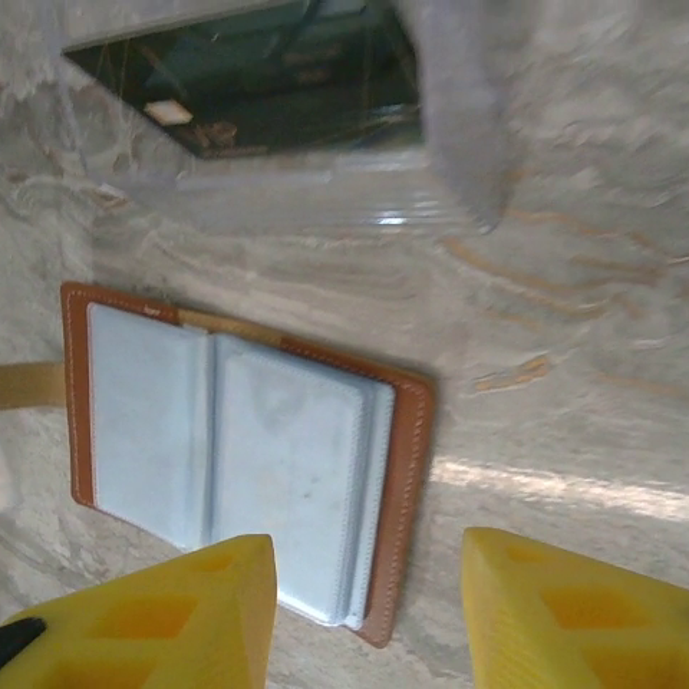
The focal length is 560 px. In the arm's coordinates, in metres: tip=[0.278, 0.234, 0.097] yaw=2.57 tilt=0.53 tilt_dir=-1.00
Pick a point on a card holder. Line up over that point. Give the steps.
Card holder: pixel (290, 475)
Spot straight below the gripper: (500, 406)
Offset right in the picture ≈ -0.067 m
Offset up in the picture ≈ -0.030 m
Picture right, in the arm's axes = (cos(yaw), sin(yaw)) = (cos(2.57), sin(2.57)) = (-0.841, 0.541)
Picture up, in the arm's axes = (-sin(yaw), cos(yaw)) = (-0.541, -0.841)
Move = offset right × picture right + offset up × picture up = -0.067 × (-0.841, 0.541) + (-0.030) × (-0.541, -0.841) = (0.073, -0.011) m
Goal = tip + move = (0.278, 0.234) + (0.073, -0.011) = (0.351, 0.223) m
Length of the move = √(0.073² + (-0.011)²) = 0.074 m
Lined up before the move (within 0.02 m)? 0.074 ≥ 0.02, so no
